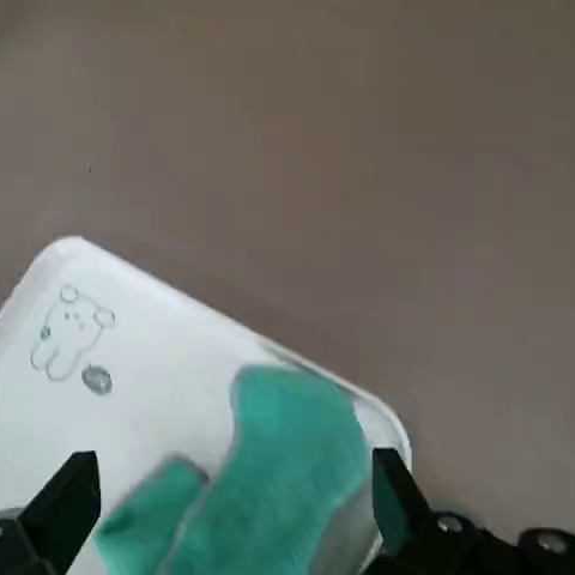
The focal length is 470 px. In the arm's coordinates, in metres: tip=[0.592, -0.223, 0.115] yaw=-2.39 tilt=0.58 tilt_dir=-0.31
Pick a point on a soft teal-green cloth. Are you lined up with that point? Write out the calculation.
Soft teal-green cloth: pixel (300, 455)
Going straight down, the gripper lands at: (299, 459)
Gap right in the image ≈ 0.000 m
Gap up in the image ≈ 0.001 m
Image right, in the arm's axes = (cos(yaw), sin(yaw)) = (cos(-2.39), sin(-2.39)) = (-0.731, -0.683)
Image up, in the arm's axes = (-sin(yaw), cos(yaw)) = (0.683, -0.731)
Move = gap right × image right + gap up × image up = 0.000 × (-0.731, -0.683) + 0.001 × (0.683, -0.731) = (0.001, -0.001) m
Target = tip + move = (0.592, -0.223) + (0.001, -0.001) = (0.593, -0.224) m
Length of the move = √(0.001² + (-0.001)²) = 0.001 m
Lined up (within 0.02 m)? 0.001 < 0.02, so yes
